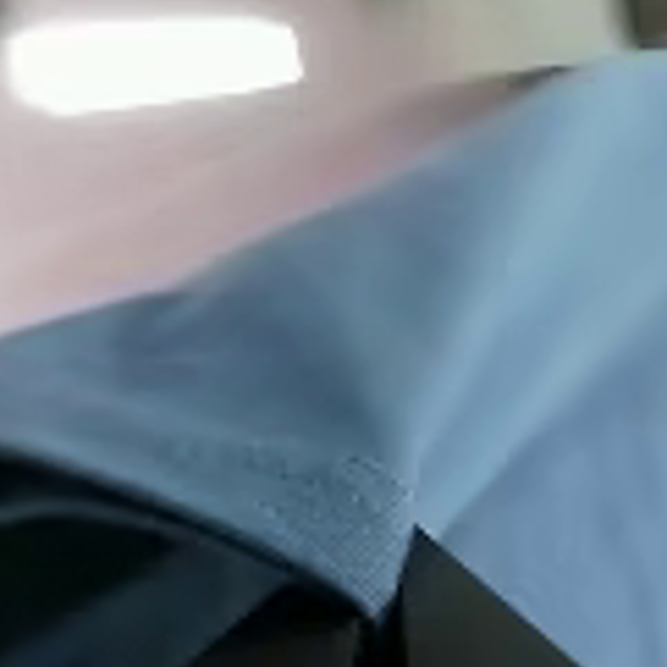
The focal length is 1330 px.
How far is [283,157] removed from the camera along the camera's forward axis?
0.273 metres

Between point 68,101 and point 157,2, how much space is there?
0.106ft

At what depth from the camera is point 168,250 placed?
9.43 inches

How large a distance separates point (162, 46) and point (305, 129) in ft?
0.154

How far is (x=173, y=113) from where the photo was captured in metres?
0.244

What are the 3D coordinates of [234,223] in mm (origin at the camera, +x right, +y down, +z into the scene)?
(-19, -21, 257)

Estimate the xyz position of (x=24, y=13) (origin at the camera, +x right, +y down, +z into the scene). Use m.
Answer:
(-0.049, -0.051, 0.213)

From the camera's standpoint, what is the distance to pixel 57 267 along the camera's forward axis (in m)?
0.216

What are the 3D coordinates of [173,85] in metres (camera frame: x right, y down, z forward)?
(-0.029, -0.045, 0.244)

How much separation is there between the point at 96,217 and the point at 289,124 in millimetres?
64

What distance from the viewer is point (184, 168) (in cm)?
24.5

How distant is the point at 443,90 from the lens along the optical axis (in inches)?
13.25

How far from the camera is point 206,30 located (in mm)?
254

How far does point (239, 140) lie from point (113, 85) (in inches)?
1.44

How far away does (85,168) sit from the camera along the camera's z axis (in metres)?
0.223

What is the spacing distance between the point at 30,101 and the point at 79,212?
20 mm

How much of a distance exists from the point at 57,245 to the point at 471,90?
0.537ft

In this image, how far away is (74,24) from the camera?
8.76 inches
